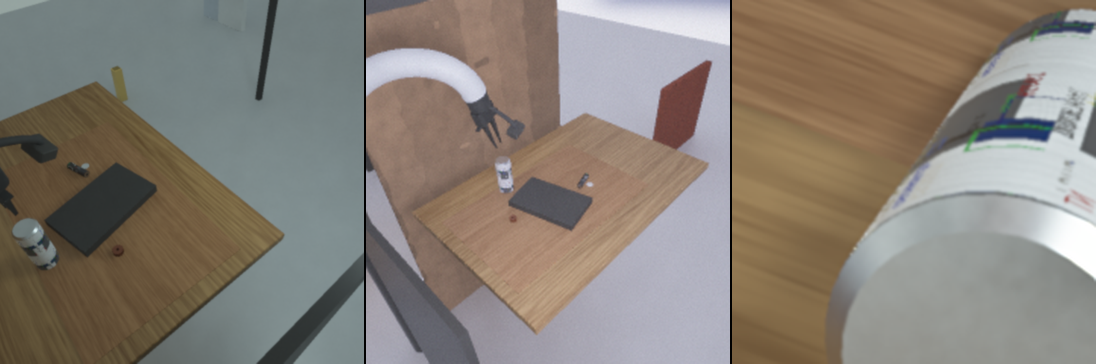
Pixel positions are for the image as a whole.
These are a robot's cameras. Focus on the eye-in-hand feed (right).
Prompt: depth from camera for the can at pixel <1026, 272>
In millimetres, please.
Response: Depth: 157 mm.

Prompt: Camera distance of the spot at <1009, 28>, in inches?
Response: Roughly 11.2 in from the viewpoint.

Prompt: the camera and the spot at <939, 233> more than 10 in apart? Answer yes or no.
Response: no

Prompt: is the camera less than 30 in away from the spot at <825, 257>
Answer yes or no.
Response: yes

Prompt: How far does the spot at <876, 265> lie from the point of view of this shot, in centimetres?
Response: Roughly 16.3 cm.

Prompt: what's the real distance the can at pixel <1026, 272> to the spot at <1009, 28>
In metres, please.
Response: Approximately 0.136 m.

